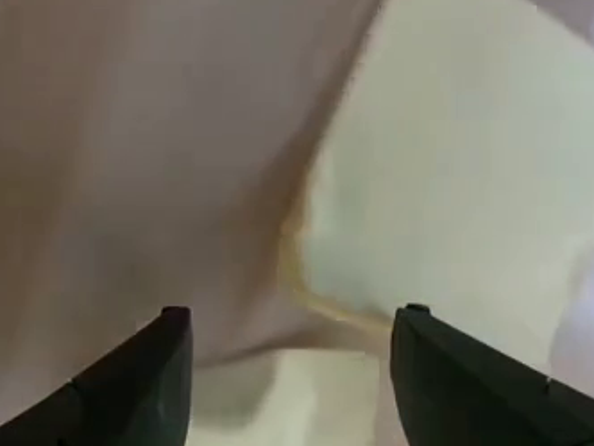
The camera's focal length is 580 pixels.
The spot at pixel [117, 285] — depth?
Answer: 4.3 inches
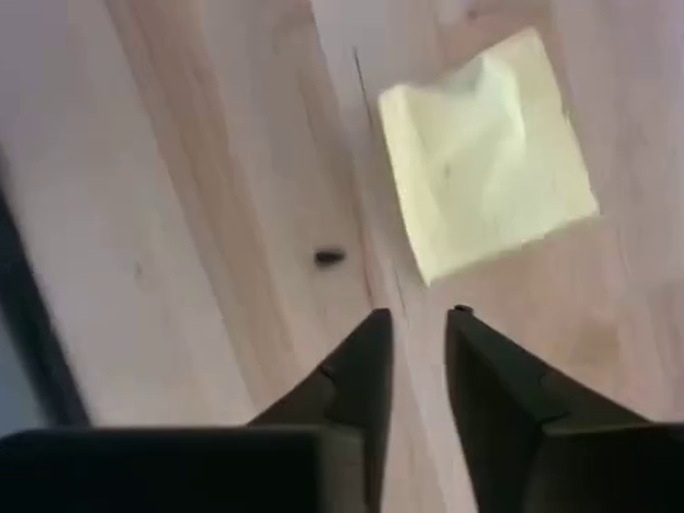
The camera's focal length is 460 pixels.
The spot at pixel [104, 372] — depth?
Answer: 8.3 inches
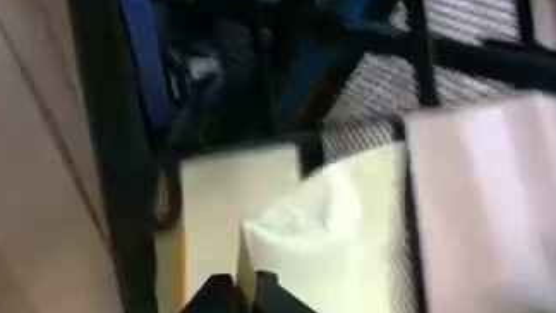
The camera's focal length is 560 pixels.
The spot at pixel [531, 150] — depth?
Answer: 15.3 inches
